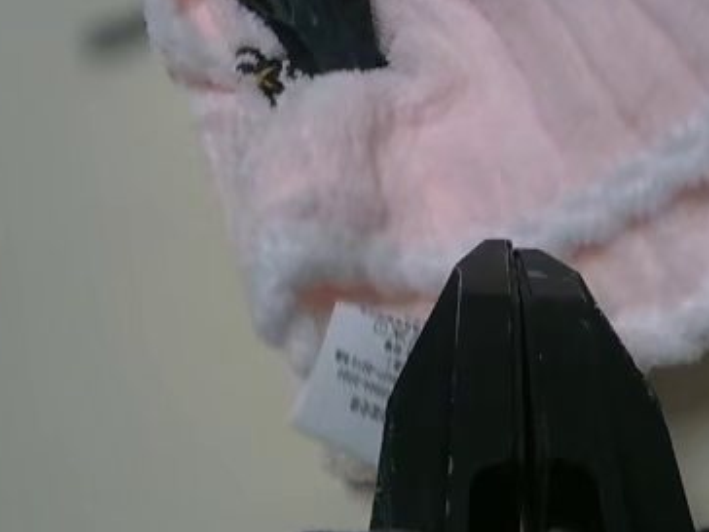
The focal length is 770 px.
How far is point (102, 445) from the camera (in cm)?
15.5
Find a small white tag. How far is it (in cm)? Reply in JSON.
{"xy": [347, 384], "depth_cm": 12.5}
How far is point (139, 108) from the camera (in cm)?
20.4
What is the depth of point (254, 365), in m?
0.16
